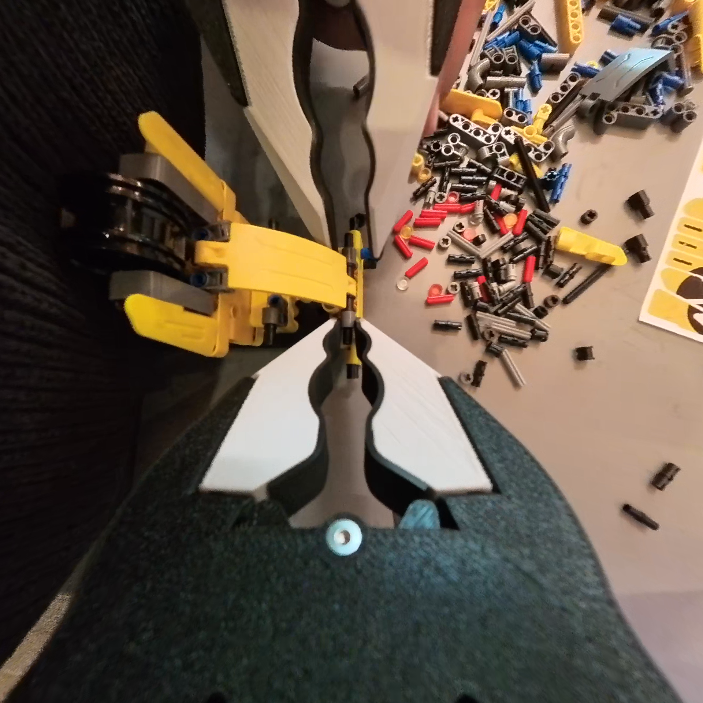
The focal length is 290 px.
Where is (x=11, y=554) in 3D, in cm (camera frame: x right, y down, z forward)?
(-9.9, 5.9, 8.6)

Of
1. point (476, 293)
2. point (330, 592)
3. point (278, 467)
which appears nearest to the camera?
point (330, 592)

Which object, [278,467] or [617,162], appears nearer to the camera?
[278,467]

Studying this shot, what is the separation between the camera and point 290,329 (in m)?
0.16

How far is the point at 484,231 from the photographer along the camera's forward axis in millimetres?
186

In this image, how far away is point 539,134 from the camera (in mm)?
183

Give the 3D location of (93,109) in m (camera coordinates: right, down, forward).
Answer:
(-0.076, -0.072, 0.087)

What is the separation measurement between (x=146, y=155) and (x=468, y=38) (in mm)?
135

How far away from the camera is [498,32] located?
190mm

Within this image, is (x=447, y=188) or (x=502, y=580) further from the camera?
(x=447, y=188)

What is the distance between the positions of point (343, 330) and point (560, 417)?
5.50 inches

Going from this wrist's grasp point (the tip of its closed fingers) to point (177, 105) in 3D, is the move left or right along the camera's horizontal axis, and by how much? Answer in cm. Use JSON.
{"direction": "left", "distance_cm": 7.4}

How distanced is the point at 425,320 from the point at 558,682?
160mm

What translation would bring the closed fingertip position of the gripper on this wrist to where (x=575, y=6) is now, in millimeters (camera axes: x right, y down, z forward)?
(140, -201, 32)

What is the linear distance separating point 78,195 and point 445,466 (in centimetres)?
11.7

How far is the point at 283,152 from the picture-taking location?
4.41 inches

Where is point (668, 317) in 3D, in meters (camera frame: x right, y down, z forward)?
(0.186, -0.020, 0.173)

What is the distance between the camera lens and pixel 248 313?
138 mm

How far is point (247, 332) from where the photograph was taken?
0.14 meters

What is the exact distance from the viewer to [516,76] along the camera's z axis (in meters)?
0.18

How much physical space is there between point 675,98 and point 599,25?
6.7 centimetres

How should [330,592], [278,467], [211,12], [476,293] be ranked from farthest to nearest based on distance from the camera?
[476,293] > [211,12] > [278,467] > [330,592]

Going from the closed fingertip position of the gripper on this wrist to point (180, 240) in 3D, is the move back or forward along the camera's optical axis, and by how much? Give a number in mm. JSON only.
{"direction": "back", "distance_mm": 59}

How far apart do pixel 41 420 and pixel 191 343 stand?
4.2 centimetres

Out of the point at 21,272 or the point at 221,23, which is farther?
the point at 221,23

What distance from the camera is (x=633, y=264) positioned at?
0.580ft

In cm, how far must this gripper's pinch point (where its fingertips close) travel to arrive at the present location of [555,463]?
14.5
